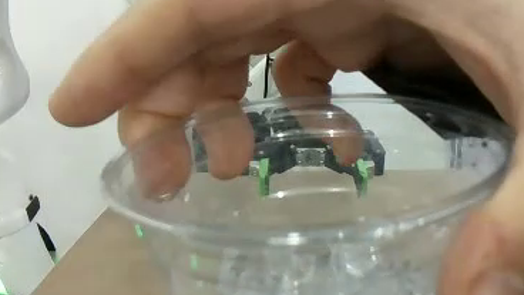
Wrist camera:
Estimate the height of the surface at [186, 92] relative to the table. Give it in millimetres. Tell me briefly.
It's 306 millimetres up.

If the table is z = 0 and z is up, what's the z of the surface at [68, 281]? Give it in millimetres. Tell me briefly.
It's 0 millimetres up.

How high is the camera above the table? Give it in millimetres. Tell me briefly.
It's 339 millimetres up.

